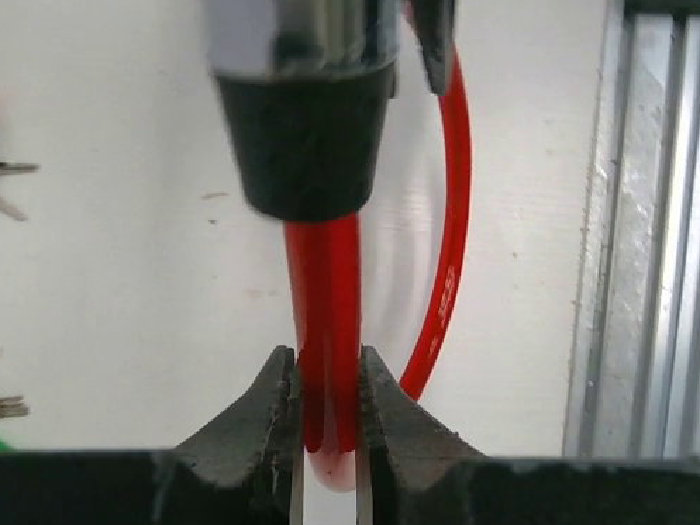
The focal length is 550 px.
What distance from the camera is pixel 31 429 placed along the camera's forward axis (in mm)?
357

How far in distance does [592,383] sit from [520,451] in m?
0.06

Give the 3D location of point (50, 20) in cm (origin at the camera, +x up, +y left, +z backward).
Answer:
(15.8, 19.6, -36.0)

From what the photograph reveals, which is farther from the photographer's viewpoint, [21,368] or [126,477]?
[21,368]

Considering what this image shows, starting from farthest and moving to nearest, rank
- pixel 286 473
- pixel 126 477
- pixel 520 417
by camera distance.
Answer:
1. pixel 520 417
2. pixel 286 473
3. pixel 126 477

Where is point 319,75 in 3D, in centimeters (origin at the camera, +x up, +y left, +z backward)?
(2.5, 0.4, -7.4)

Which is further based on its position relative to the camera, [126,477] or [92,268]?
[92,268]

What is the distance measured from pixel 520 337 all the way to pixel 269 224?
0.566ft

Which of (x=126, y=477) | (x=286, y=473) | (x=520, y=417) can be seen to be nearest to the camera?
(x=126, y=477)

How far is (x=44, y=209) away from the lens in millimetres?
359

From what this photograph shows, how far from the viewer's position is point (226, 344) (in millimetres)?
353

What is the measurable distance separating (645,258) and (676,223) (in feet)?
0.09

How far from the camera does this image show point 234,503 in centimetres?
4.3

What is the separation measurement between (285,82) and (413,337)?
28.8cm

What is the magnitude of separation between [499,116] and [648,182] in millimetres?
100

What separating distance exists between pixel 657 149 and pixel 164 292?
1.055 ft

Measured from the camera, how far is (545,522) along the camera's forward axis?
3.1 cm

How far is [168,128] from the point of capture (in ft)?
1.17

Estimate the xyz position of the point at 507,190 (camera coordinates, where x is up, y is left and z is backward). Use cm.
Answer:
(4.4, -9.7, -34.7)

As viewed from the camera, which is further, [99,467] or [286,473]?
[286,473]

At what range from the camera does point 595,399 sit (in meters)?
0.35

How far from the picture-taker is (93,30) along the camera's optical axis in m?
0.36

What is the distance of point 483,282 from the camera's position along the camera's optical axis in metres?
0.35
